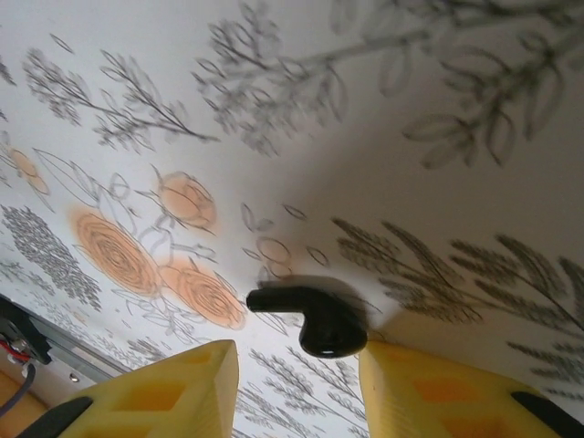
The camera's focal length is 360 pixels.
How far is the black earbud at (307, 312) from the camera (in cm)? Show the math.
Physical size ≈ 2.6 cm
Edges: (273, 287), (356, 350)
Apparent size = √((356 - 273)² + (350 - 287)²) = 104 px
Depth = focal length × physical size / apparent size = 360 × 2.6 / 104 = 9.0 cm
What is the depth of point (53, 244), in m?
0.153
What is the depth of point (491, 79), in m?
0.046
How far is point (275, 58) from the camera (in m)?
0.057
